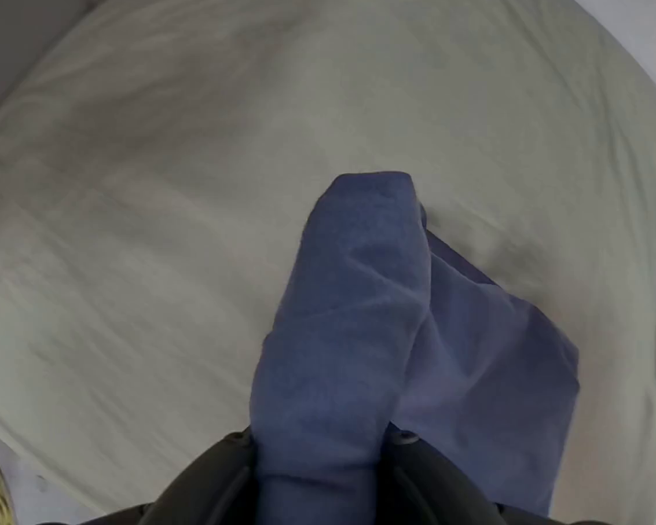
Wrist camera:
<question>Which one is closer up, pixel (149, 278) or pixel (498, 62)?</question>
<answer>pixel (149, 278)</answer>
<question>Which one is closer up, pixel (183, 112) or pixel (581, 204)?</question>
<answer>pixel (183, 112)</answer>
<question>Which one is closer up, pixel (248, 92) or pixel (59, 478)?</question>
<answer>pixel (59, 478)</answer>
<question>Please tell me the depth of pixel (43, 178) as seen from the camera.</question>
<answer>0.167 m</answer>
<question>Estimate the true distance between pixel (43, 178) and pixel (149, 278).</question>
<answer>0.119 m</answer>
